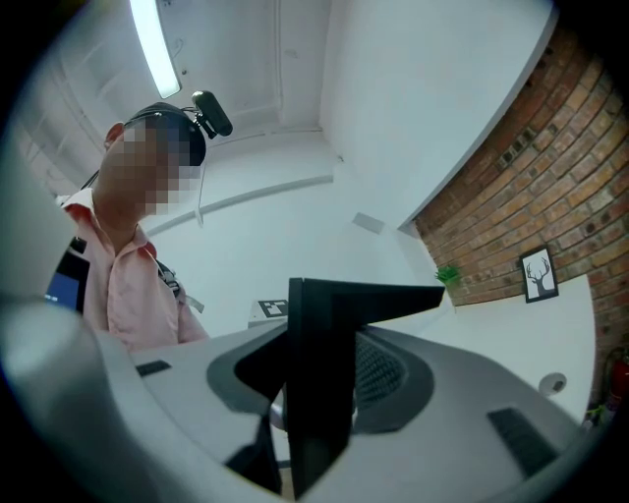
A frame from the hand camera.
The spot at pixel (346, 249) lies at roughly one thousand sixty-six millimetres from the camera.
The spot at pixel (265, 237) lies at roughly one thousand fifty-eight millimetres from the camera.
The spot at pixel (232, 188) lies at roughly one thousand one hundred seventy-two millimetres from the camera.
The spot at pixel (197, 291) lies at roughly eight hundred sixty-one millimetres from the camera.
